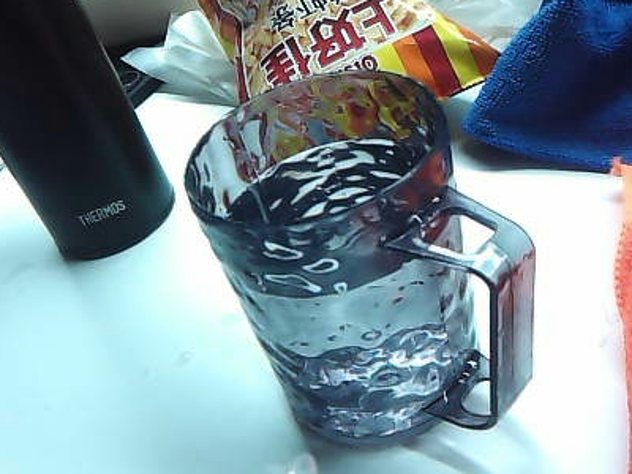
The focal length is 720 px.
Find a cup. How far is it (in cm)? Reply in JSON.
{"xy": [324, 247], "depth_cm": 17.8}
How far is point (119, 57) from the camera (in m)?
0.523
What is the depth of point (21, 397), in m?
0.292
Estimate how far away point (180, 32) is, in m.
0.462
